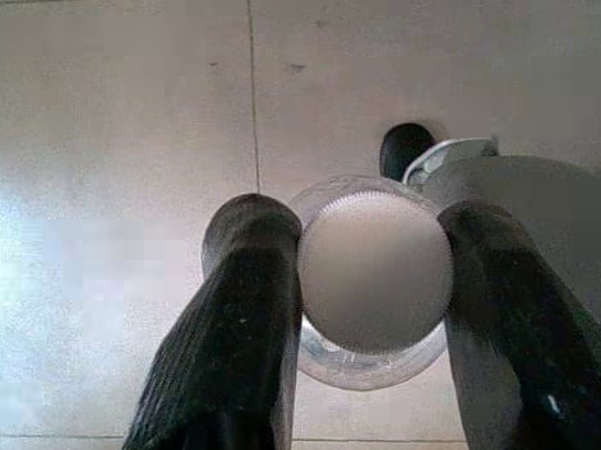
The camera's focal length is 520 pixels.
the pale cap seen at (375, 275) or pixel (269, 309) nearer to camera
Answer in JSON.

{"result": "pixel (269, 309)"}

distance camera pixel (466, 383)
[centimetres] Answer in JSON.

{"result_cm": 8.3}

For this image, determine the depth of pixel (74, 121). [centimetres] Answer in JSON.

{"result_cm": 65.0}

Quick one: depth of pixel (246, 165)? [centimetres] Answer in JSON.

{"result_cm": 63.7}

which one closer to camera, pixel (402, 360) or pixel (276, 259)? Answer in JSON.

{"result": "pixel (276, 259)"}

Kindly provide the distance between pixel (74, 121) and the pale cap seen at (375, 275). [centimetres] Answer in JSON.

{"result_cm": 64.6}

